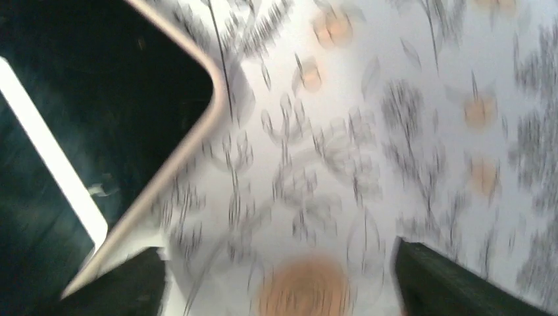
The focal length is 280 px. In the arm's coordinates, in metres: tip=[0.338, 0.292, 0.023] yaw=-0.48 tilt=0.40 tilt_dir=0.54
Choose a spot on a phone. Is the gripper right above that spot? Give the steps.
Phone: pixel (107, 90)
Going straight down, the gripper lands at: (278, 244)
Offset right in the picture ≈ -0.056 m
Offset up in the picture ≈ 0.059 m
Picture right, in the arm's axes = (cos(yaw), sin(yaw)) = (cos(-0.48), sin(-0.48)) = (0.887, -0.462)
Picture up, in the arm's axes = (-sin(yaw), cos(yaw)) = (0.462, 0.887)
Move = offset right · picture right + offset up · picture up = -0.056 · (0.887, -0.462) + 0.059 · (0.462, 0.887) = (-0.022, 0.078) m
Target = tip + move = (0.338, 0.292) + (-0.022, 0.078) = (0.316, 0.370) m
Distance to move = √((-0.022)² + 0.078²) = 0.081 m
Lined up (within 0.02 m)? 0.081 ≥ 0.02, so no
